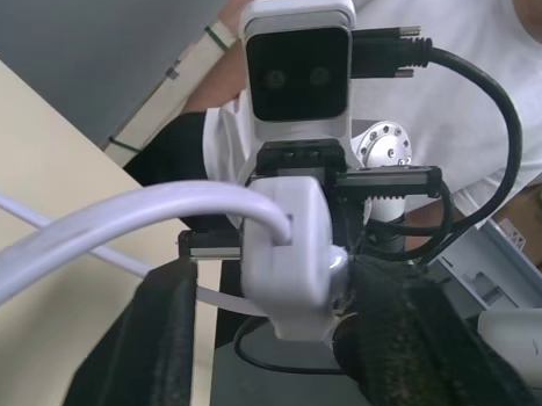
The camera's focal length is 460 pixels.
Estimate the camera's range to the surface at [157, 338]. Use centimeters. 6.7
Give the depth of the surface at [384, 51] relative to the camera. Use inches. 7.0
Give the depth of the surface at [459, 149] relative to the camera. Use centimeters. 82.2
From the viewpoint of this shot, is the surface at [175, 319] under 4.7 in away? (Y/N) Y
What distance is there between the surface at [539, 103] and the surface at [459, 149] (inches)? 5.8
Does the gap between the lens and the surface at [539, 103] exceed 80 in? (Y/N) N
